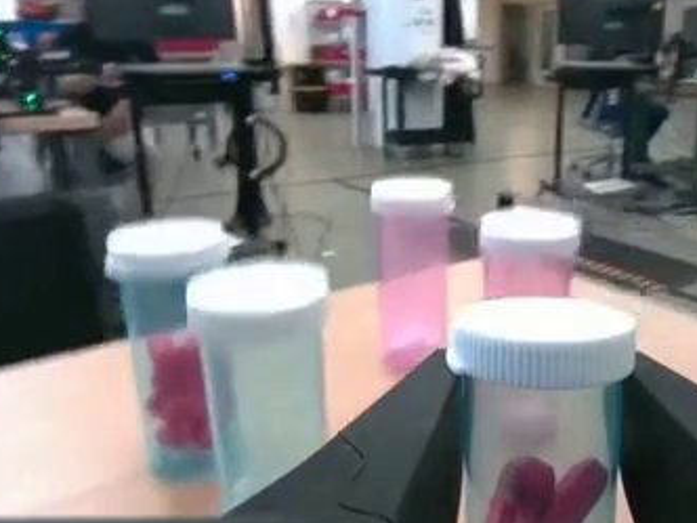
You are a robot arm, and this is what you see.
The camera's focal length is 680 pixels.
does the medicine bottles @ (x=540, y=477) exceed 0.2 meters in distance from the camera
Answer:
no
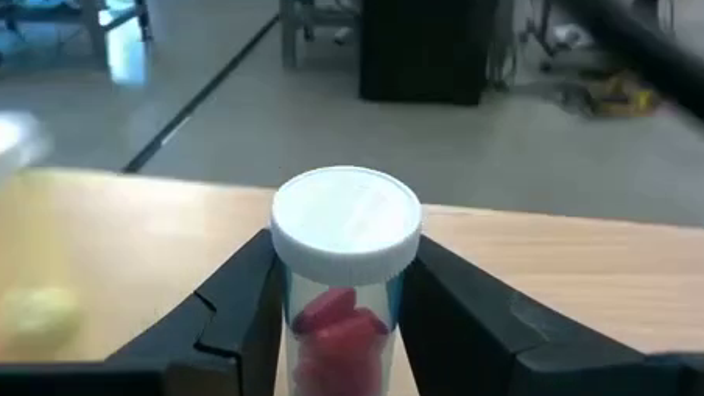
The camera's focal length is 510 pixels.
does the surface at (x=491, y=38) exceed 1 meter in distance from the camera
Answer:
yes
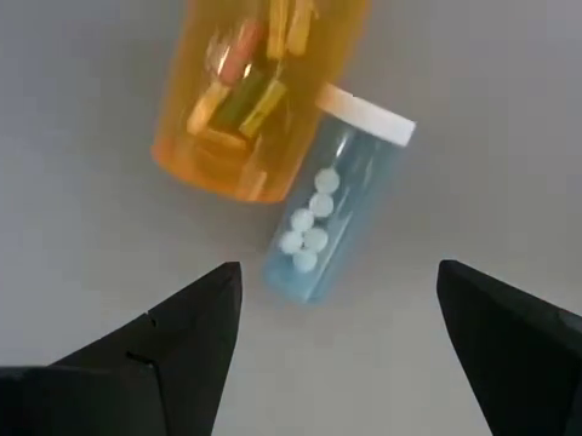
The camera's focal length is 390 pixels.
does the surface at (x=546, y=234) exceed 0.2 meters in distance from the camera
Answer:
no
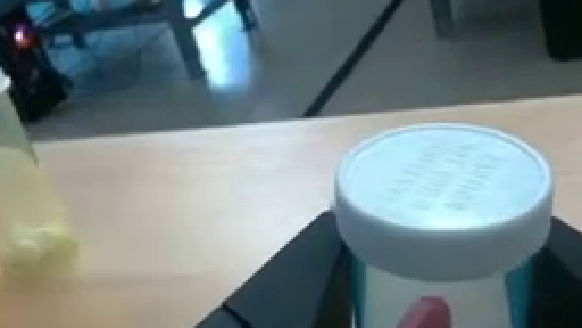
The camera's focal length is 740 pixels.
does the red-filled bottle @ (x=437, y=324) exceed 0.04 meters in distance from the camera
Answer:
yes
